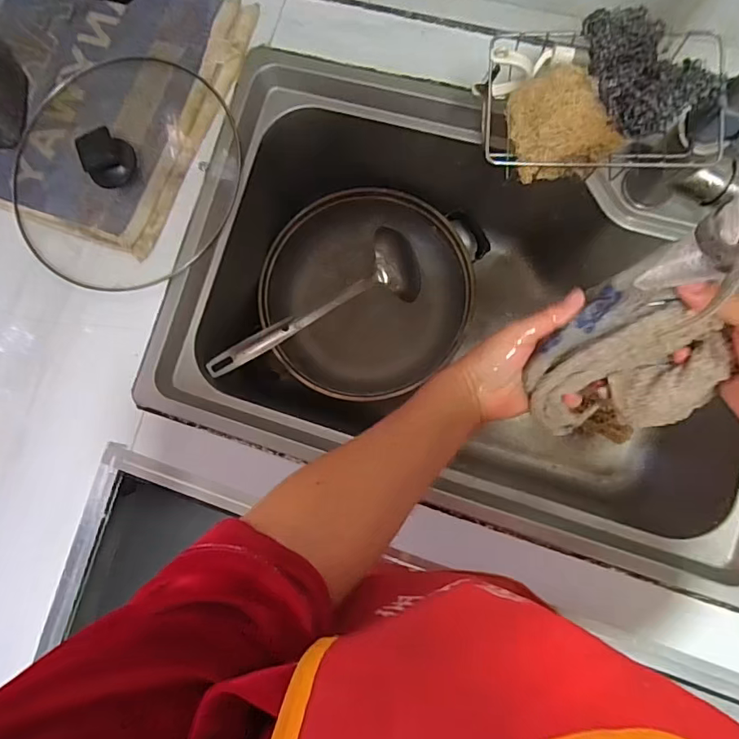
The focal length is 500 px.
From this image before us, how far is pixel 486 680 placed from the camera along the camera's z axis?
6.95 inches

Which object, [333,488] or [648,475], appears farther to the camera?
[648,475]

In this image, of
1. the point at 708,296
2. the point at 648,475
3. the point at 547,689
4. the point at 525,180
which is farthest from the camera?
the point at 648,475

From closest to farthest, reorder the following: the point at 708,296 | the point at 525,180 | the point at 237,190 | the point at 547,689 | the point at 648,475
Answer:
the point at 547,689
the point at 708,296
the point at 525,180
the point at 237,190
the point at 648,475

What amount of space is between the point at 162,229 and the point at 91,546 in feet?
1.252

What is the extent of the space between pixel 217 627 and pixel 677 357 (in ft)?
1.126

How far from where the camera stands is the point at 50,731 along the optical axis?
157 mm

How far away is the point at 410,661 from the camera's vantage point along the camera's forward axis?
192 millimetres

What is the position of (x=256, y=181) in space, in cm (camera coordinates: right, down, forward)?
(-15.4, -25.1, 67.0)

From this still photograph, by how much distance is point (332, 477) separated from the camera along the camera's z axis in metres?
0.343

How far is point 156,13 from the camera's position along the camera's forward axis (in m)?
0.612

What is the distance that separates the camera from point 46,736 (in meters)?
0.155

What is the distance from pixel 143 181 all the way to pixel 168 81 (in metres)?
0.123

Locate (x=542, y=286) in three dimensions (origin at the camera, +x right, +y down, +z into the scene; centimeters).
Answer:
(24.2, -11.6, 72.5)

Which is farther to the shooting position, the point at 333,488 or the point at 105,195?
the point at 105,195

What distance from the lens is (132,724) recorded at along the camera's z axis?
0.554 ft

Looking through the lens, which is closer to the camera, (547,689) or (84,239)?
(547,689)

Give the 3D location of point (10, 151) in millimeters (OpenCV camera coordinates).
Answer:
(-447, -269, 604)

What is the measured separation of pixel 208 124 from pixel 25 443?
1.472 ft

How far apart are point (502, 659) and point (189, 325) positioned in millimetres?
504

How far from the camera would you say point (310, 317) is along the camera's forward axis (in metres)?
0.671

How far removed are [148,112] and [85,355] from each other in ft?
1.007

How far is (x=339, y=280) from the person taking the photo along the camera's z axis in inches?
31.35
